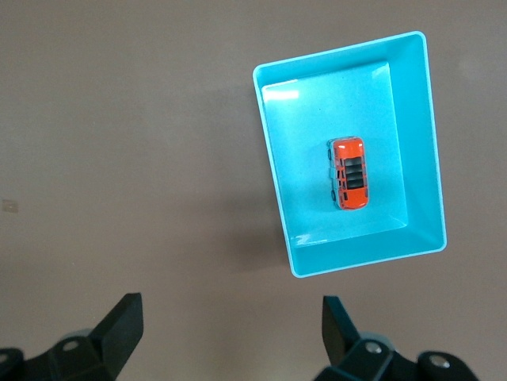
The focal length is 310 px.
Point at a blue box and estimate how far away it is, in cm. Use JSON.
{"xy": [367, 90], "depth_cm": 52.5}
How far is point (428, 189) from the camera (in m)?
0.471
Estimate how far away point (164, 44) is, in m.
0.520
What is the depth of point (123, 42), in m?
0.520
